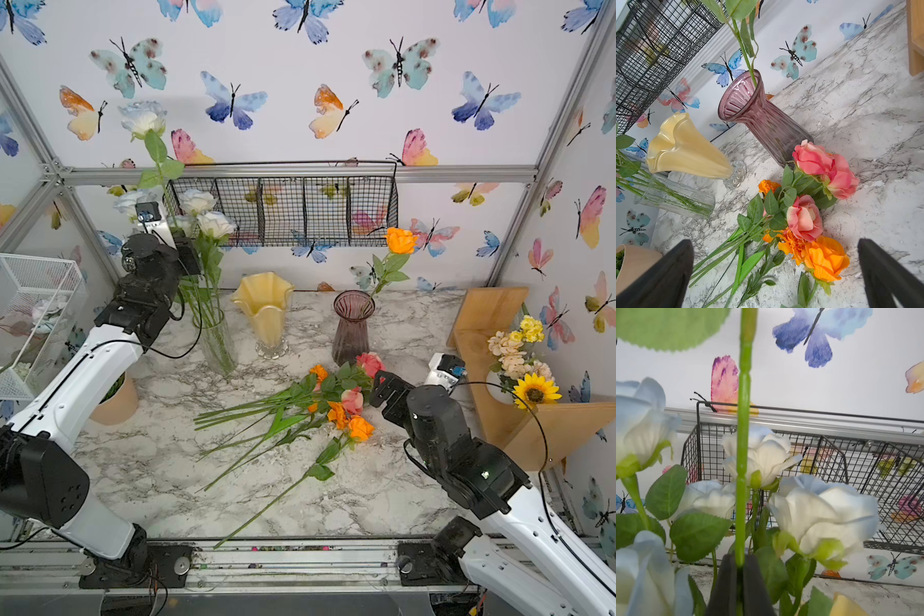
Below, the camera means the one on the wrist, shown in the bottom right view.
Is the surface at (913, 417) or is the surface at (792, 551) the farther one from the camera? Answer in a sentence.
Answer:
Of the surface at (913, 417) and the surface at (792, 551), the one farther from the camera is the surface at (913, 417).
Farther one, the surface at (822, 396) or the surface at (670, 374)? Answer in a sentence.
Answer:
Checking the surface at (822, 396) against the surface at (670, 374), the farther from the camera turns out to be the surface at (822, 396).
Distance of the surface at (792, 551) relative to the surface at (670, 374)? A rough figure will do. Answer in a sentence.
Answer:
The distance separating the surface at (670, 374) and the surface at (792, 551) is roughly 31 cm.
